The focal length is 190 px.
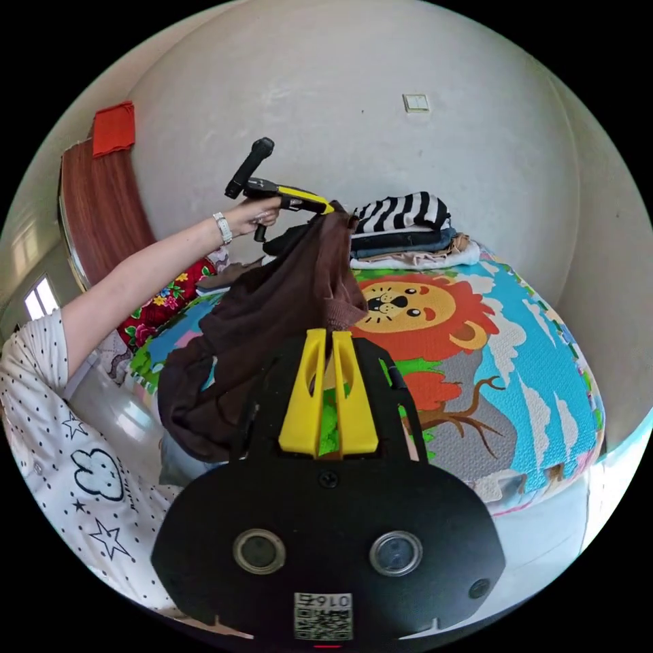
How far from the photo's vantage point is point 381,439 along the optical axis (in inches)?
2.38

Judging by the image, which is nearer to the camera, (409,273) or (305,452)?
(305,452)

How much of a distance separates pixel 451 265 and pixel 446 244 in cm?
9.2

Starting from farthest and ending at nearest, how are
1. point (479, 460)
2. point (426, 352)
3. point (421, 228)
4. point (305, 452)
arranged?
1. point (421, 228)
2. point (426, 352)
3. point (479, 460)
4. point (305, 452)

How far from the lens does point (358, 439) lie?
61 millimetres

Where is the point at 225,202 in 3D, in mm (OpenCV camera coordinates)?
(-775, -989, 1118)

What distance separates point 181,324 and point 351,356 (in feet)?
3.586

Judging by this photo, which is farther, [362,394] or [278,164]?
[278,164]

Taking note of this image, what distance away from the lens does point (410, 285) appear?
2.033 feet

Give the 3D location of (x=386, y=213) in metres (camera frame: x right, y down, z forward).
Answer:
(0.246, -0.519, 0.713)

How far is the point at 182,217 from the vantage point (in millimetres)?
1229

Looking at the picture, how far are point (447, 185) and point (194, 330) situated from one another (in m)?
1.539

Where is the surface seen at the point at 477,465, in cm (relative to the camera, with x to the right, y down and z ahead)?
(22.0, 19.3, 19.0)

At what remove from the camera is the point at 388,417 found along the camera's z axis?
0.221 ft

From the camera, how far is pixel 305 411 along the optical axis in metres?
0.070

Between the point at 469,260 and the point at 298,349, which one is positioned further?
the point at 469,260

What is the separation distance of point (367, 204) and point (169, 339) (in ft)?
4.297

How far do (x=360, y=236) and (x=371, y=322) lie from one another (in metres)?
0.439

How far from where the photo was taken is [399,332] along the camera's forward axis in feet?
1.471

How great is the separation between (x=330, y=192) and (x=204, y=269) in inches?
39.40

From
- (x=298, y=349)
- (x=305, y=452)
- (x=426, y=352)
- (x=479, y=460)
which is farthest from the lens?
(x=426, y=352)

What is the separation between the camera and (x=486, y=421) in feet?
0.763

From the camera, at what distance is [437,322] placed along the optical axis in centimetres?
44.1
